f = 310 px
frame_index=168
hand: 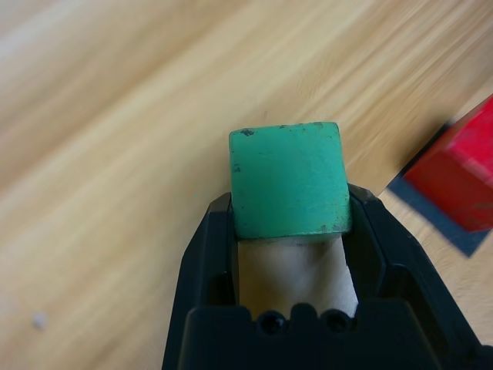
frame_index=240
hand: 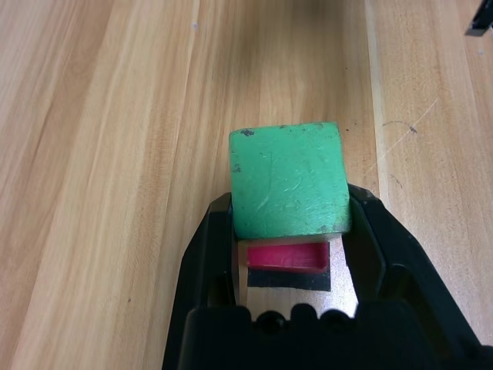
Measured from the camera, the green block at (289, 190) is 0.109 meters away.
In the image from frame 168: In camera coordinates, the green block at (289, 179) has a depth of 0.108 meters.
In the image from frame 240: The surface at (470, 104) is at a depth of 0.207 meters.
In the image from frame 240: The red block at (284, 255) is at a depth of 0.148 meters.
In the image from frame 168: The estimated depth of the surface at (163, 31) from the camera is 0.188 meters.
